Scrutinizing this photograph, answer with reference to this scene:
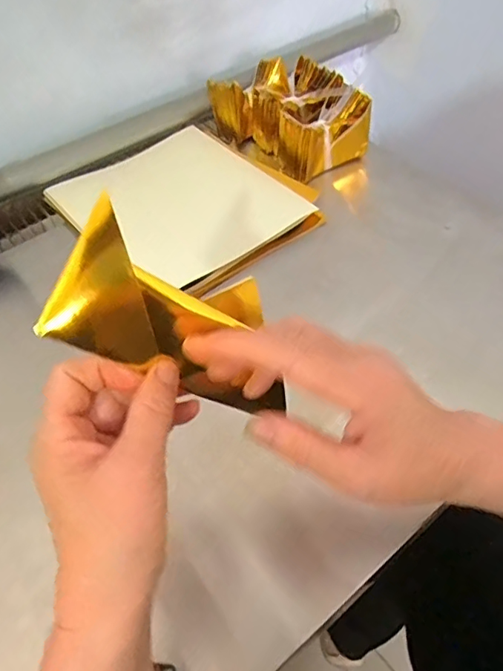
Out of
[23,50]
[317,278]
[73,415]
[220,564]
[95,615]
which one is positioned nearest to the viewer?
[95,615]

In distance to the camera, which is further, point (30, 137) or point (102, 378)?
point (30, 137)

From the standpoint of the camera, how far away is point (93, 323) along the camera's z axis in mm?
251

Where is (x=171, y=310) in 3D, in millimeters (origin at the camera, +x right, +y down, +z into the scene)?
(-44, -14, 278)

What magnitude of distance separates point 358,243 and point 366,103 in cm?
17.1

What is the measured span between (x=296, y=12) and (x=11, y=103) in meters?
0.51

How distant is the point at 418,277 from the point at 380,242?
0.222 ft

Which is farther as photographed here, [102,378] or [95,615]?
[102,378]

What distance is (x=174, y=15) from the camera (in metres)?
0.64

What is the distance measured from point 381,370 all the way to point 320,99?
0.48 metres

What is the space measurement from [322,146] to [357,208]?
0.274 ft

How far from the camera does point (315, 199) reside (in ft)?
1.84

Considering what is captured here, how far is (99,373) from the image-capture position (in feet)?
0.88

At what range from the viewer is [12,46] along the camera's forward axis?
57.3cm

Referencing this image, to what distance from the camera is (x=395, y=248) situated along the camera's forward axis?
0.54 m

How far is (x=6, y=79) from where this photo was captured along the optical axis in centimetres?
58.6

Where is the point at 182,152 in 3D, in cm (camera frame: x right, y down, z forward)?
(-9.0, -23.7, 66.2)

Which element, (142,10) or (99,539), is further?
(142,10)

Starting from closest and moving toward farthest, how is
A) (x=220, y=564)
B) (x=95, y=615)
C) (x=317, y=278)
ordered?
(x=95, y=615) → (x=220, y=564) → (x=317, y=278)

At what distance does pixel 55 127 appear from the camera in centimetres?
64.0

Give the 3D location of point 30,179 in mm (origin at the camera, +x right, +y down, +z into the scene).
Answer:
(-262, -185, 605)

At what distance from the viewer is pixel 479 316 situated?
479mm

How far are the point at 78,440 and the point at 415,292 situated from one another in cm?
36.0
